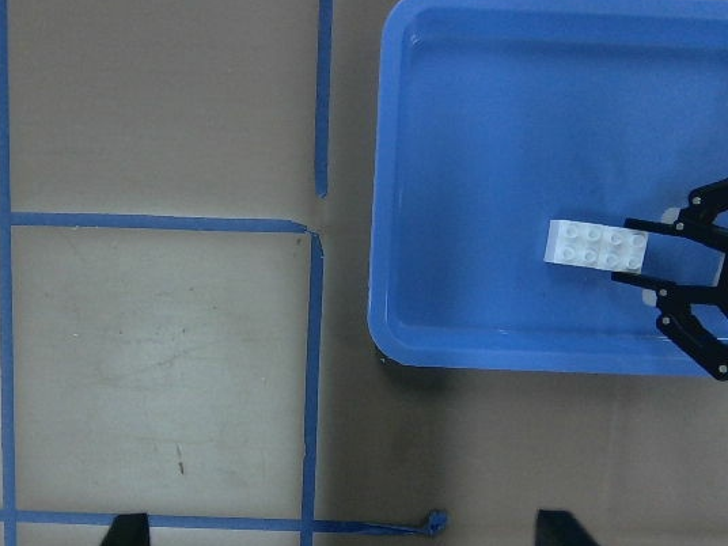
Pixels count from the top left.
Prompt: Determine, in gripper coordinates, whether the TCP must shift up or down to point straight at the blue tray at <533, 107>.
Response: It's up in the gripper's frame.

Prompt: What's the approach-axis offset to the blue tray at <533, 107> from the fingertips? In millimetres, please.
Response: Still 325 millimetres.

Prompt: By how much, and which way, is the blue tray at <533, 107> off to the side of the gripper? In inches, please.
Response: 6.4 inches right.

